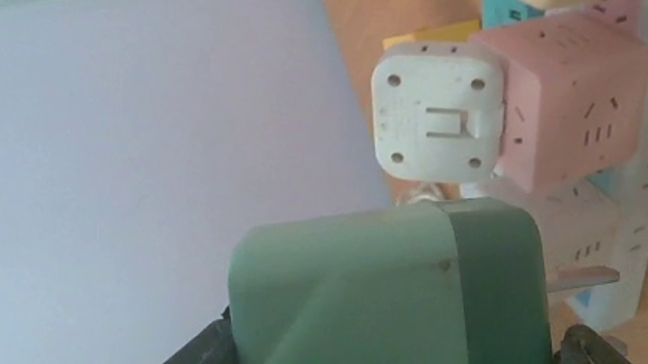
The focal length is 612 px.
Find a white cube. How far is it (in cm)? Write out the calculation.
Position in the image: (441, 116)
Edge pixels: (437, 42), (437, 182)
Span in the image = 182 - 42 = 140 px
Real span ≈ 6.6 cm
Distance from the camera = focal length * real span / span in the image = 612 * 6.6 / 140 = 28.9 cm
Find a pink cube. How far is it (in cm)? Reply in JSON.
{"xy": [568, 106], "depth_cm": 25.2}
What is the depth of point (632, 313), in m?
0.356
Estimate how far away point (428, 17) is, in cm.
52.7
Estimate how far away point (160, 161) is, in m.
0.745
